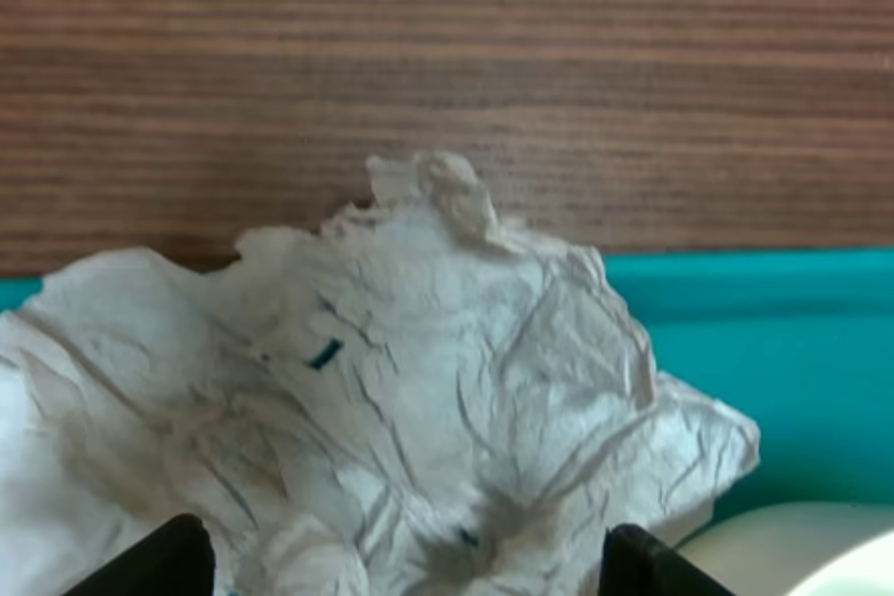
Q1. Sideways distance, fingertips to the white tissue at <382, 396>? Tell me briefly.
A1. It's 4 mm left.

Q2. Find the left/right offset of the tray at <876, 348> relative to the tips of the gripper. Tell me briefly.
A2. From here, 107 mm right.

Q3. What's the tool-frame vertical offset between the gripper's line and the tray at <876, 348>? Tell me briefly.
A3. Go 1 mm up.

